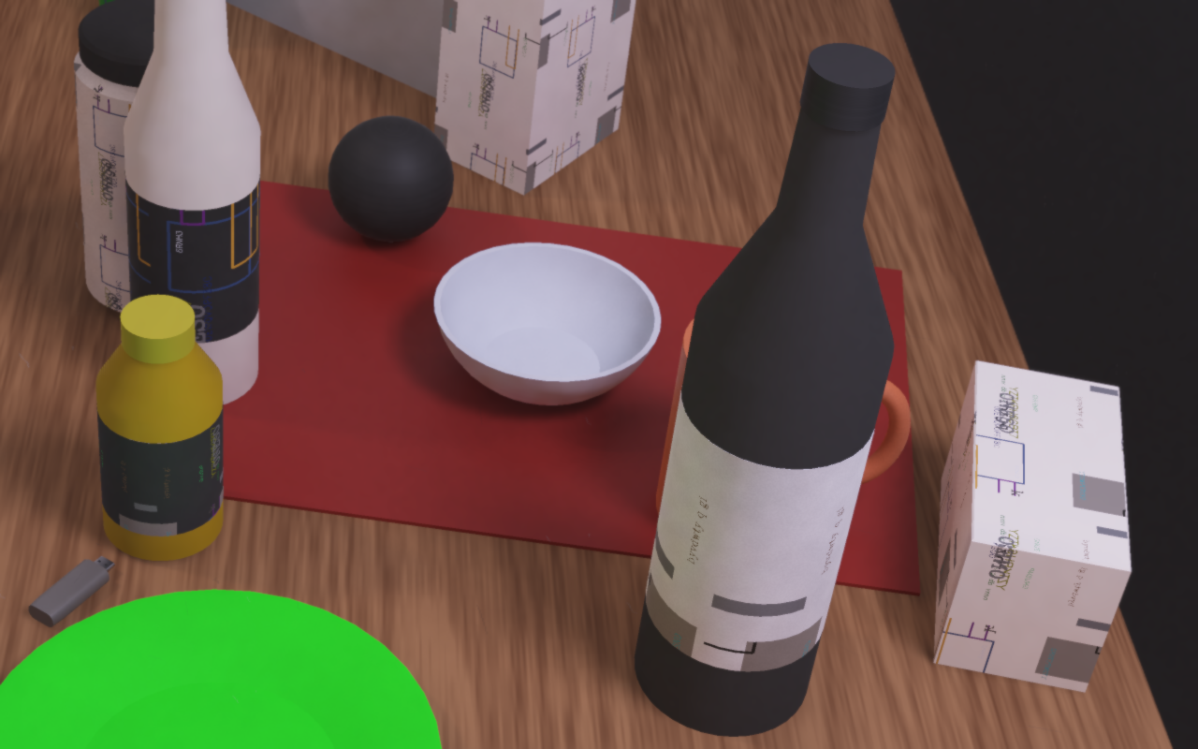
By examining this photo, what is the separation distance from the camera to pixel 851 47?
70.8 cm

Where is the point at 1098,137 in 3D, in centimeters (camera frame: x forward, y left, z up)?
(162.3, -39.6, 18.8)

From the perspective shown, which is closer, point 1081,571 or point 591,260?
point 1081,571

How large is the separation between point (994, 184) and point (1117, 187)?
0.30m

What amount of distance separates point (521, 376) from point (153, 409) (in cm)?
18.9

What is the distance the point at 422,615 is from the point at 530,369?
17.5 centimetres

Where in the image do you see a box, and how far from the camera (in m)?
(1031,528), 0.865 m

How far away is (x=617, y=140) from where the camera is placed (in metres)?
1.21

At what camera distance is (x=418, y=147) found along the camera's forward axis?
106.3 centimetres

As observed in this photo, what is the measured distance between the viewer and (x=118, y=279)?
100.6 cm

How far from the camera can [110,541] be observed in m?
0.90

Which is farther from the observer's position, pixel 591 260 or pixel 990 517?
pixel 591 260

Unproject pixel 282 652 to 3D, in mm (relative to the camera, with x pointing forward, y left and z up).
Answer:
(850, 132, -115)

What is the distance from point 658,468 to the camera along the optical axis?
98.1 cm

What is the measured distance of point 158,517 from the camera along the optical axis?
880 mm

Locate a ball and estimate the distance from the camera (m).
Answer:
[390,179], 1.055 m

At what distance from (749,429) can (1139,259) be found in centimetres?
85.6

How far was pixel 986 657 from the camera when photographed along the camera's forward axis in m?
0.90

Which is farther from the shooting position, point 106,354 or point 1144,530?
point 1144,530
